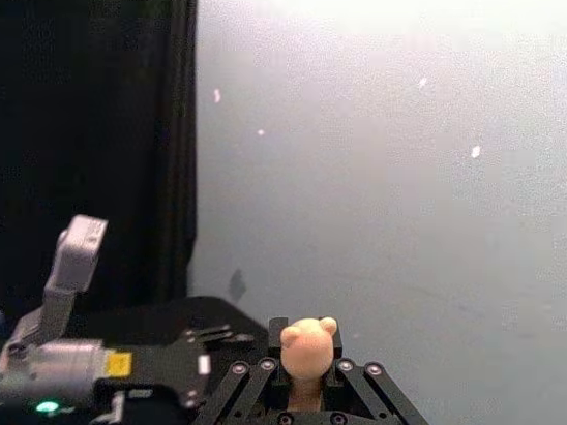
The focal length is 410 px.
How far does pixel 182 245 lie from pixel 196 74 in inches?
16.81

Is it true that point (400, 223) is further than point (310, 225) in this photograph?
No

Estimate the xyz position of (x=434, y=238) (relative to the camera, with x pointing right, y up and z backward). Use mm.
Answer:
(187, -32, -505)

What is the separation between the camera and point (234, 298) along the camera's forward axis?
893 mm

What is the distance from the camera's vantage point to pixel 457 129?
47.4 centimetres

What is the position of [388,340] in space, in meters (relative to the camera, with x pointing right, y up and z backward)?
(0.145, -0.177, -0.566)

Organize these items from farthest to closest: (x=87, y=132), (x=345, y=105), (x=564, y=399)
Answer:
(x=87, y=132)
(x=345, y=105)
(x=564, y=399)

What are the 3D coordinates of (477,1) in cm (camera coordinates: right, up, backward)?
(21.9, 23.9, -44.8)

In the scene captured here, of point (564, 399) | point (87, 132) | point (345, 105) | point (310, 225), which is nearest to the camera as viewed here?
point (564, 399)

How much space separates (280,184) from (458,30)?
38.6cm

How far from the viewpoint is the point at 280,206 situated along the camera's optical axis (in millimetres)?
749

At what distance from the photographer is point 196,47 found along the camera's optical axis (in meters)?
1.00

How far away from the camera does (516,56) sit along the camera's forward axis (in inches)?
16.49

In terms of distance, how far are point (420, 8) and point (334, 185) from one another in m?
0.27

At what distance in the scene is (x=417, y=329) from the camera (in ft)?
1.74

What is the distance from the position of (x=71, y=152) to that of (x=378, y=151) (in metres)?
0.69

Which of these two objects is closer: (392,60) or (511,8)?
(511,8)

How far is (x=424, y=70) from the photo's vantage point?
1.659ft

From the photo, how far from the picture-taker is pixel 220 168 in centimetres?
92.0

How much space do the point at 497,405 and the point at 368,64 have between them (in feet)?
1.50

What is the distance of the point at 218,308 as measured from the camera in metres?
0.87

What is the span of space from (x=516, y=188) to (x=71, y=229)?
1.379ft
